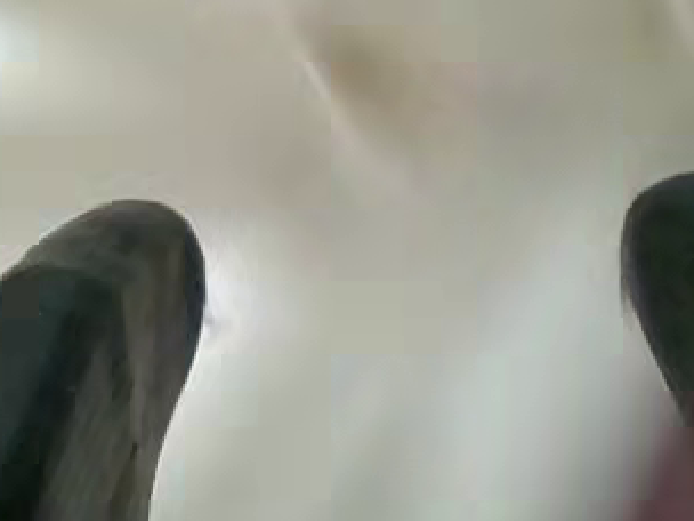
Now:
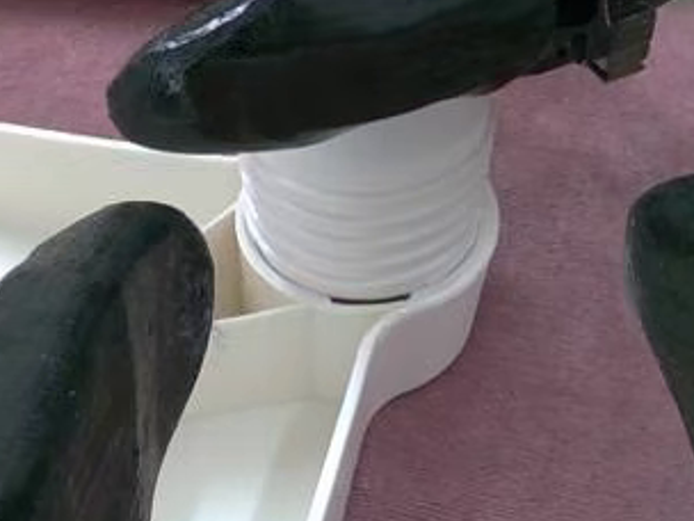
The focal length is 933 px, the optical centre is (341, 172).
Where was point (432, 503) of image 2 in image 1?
out of view
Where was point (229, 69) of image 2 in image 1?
moved
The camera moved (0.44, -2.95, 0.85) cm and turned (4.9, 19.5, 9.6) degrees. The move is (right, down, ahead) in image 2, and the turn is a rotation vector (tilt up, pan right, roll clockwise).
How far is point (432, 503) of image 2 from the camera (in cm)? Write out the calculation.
Same point in image 1: out of view, so can't triangulate
Depth by eye ≈ 19.1 cm
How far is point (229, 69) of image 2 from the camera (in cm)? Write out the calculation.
Same point in image 1: it moved, so can't triangulate
Depth by eye ≈ 10.7 cm
